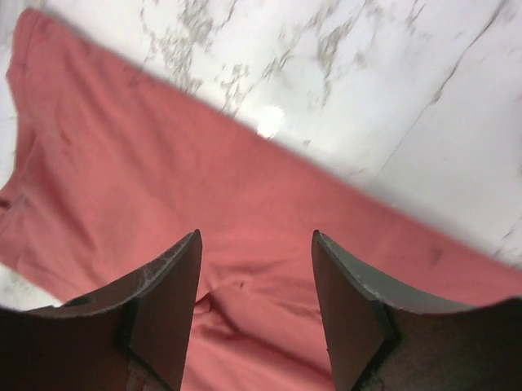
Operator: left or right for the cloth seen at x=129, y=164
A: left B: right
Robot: A
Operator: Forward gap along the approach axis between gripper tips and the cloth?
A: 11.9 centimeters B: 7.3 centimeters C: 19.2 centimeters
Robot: A
